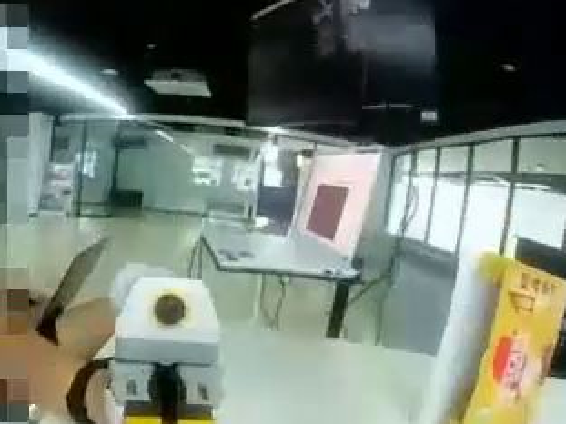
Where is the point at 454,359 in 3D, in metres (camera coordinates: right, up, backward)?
(0.227, -0.165, -0.429)

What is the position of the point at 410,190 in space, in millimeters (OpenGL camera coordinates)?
(1797, 389, -5212)

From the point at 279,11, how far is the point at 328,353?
814 millimetres

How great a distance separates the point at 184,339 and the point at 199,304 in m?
0.031

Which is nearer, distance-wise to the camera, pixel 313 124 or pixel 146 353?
pixel 146 353

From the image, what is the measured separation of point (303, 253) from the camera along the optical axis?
0.811 m

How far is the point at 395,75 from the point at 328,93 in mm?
172

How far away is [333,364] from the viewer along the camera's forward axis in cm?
58.0

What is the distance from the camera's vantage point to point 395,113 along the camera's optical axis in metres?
0.651

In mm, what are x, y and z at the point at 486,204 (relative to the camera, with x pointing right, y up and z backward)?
(2409, 253, -4070)

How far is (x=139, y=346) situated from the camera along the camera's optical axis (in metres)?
0.223

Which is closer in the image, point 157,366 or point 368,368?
point 157,366

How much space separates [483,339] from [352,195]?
0.429m

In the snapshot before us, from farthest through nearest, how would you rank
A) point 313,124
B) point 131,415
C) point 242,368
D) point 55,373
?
1. point 313,124
2. point 242,368
3. point 55,373
4. point 131,415

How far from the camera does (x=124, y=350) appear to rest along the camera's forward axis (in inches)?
8.66

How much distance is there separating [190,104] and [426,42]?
441.5 cm

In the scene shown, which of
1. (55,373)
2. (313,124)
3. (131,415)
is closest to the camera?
(131,415)

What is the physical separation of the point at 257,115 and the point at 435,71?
507 millimetres

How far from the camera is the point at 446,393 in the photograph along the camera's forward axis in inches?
16.79

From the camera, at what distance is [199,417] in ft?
0.622

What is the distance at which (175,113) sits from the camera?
15.158ft

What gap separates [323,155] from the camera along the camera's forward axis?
0.974 metres

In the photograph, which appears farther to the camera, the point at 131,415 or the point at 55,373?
the point at 55,373
